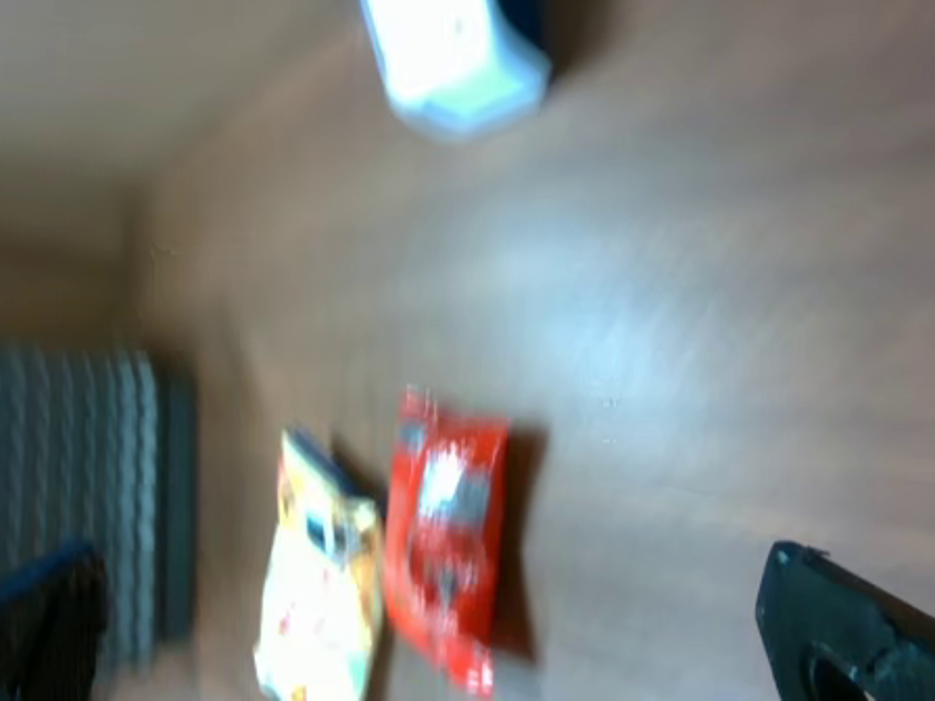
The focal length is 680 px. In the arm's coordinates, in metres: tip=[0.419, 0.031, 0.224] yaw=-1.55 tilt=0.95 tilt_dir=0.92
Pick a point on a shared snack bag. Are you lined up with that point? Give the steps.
Shared snack bag: at (447, 474)
Going straight down, the gripper lands at: (898, 461)
Error right in the picture ~ -0.217 m
Error up in the picture ~ -0.021 m
Picture right, in the arm's axes = (cos(yaw), sin(yaw)) = (cos(-1.55), sin(-1.55)) = (0.021, -1.000)
Picture up, in the arm's axes = (-sin(yaw), cos(yaw)) = (1.000, 0.021)
Move = error right * picture right + error up * picture up = -0.217 * (0.021, -1.000) + (-0.021) * (1.000, 0.021) = (-0.026, 0.217) m
Goal = tip + move = (0.419, 0.031) + (-0.026, 0.217) = (0.393, 0.248) m
Distance to move = sqrt((-0.026)**2 + 0.217**2) = 0.219 m
Lined up (within 0.02 m)? 0.219 >= 0.02, so no
